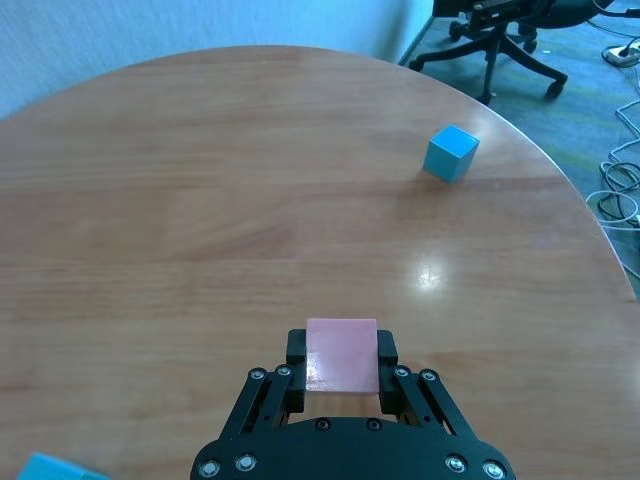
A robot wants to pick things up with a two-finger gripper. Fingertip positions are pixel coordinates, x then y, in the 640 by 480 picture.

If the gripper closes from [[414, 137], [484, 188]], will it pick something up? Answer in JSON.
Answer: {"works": true}

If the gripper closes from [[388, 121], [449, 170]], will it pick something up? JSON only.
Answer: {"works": false, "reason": "finger_hits_object"}

